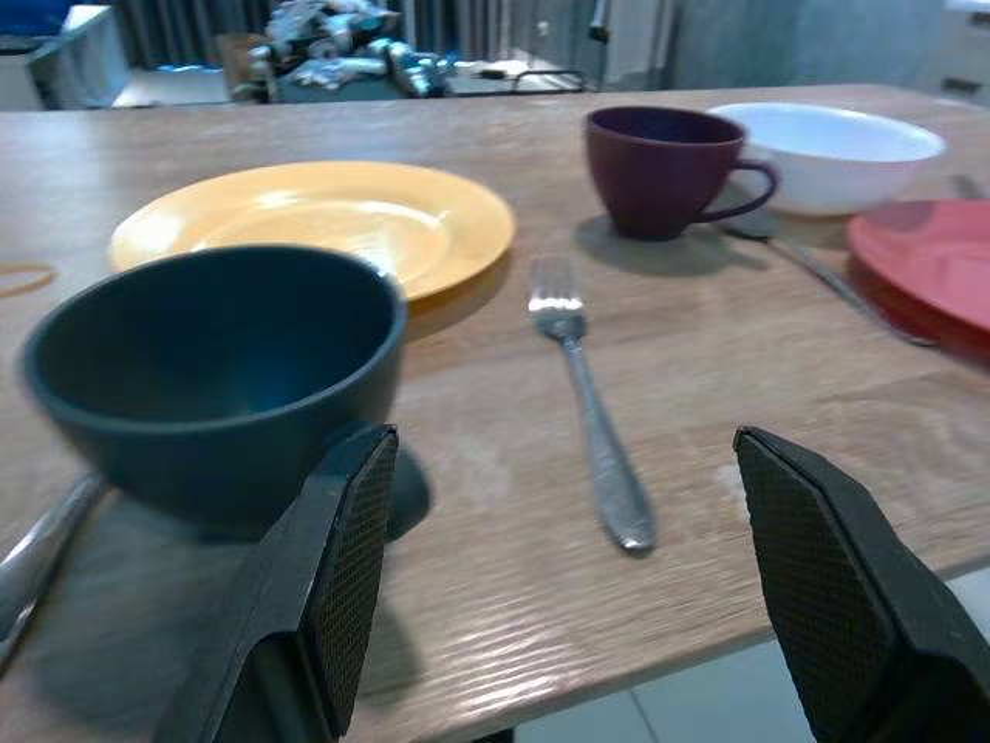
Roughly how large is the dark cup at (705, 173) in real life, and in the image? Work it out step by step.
Real size: about 11.1 cm
Endpoints: (591, 173), (775, 173)
Size in the image = 775 - 591 = 184 px
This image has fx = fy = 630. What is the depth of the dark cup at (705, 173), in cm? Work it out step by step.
Depth = focal length * real size / size in the image = 630 * 11.1 / 184 = 38.0 cm
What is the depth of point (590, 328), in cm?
31.7
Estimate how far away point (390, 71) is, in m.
1.526
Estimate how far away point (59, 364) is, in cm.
16.8
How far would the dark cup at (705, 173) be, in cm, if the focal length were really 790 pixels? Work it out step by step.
Depth = focal length * real size / size in the image = 790 * 11.1 / 184 = 47.7 cm
